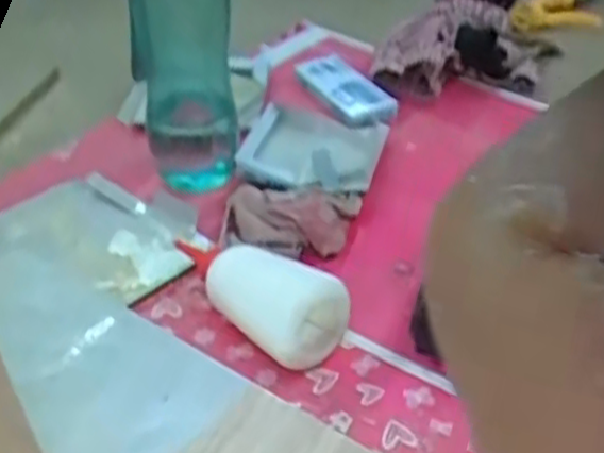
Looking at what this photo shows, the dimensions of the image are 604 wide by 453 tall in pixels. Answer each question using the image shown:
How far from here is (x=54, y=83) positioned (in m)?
0.861

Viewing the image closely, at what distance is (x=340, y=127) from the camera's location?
2.580ft

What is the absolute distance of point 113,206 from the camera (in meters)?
0.690

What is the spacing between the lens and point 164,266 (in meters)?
0.622

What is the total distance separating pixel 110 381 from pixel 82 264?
0.482ft

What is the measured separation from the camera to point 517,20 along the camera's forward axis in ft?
3.065

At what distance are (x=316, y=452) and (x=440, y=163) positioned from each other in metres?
0.535

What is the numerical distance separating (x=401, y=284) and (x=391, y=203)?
87mm

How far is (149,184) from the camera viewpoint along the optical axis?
724 mm

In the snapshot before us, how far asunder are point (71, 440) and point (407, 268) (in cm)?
26.8

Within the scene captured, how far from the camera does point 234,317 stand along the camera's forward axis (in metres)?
0.552

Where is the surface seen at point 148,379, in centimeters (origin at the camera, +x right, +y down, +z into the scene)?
(-9.4, 9.4, 51.0)

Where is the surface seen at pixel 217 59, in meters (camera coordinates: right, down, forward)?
(-0.069, -0.137, 0.678)

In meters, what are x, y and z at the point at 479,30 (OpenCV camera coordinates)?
(0.197, -0.218, 0.904)

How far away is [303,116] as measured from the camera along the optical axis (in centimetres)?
79.7

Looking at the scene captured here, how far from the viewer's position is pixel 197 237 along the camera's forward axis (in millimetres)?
646

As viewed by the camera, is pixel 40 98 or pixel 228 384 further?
pixel 40 98

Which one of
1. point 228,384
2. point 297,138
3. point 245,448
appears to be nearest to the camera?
point 245,448

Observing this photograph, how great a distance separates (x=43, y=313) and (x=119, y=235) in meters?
0.110

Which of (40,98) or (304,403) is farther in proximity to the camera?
(40,98)

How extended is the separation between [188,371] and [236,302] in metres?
0.056

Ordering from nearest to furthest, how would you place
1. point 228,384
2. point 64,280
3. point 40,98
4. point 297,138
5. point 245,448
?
point 245,448 < point 228,384 < point 64,280 < point 297,138 < point 40,98

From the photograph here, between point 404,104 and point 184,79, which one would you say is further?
point 404,104
